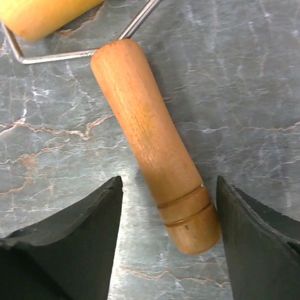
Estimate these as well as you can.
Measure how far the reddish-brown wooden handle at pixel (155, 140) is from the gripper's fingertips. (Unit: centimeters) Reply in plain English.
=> About 2.6 cm straight-line.
